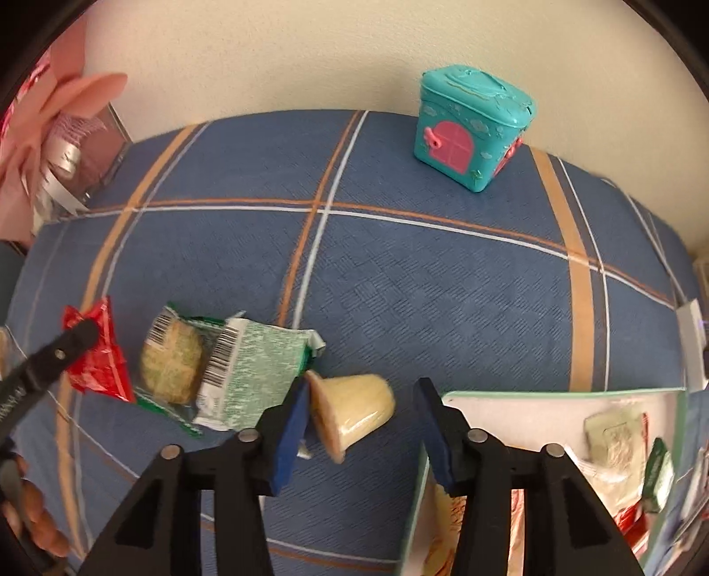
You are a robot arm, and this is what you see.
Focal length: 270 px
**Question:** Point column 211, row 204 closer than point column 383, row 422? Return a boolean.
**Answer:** false

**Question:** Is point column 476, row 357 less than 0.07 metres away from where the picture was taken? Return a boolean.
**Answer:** false

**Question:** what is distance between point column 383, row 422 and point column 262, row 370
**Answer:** 0.063 metres

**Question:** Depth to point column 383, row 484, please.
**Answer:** 0.129 metres

